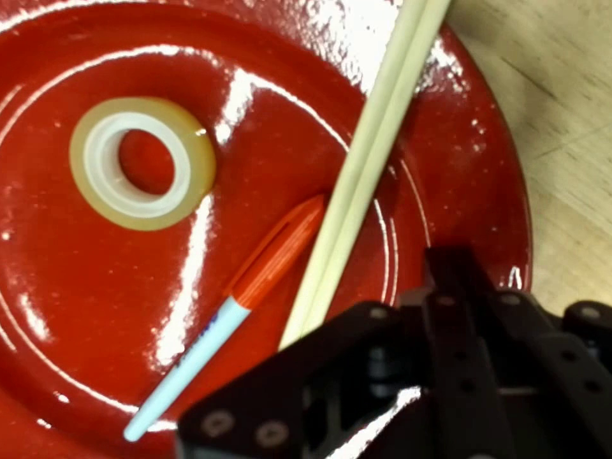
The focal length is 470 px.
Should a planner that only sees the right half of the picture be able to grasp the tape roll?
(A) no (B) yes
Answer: A
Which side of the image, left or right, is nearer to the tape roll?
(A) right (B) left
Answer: B
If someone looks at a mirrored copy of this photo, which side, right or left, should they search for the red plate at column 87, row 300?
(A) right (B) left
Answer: A
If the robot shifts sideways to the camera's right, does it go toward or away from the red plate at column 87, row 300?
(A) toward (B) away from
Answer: B
